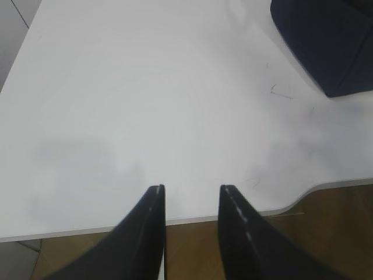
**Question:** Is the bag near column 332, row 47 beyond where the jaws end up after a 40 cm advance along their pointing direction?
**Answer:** No

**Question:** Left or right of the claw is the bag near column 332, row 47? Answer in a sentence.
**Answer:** With the gripper as reference, the bag near column 332, row 47 sits to the right.

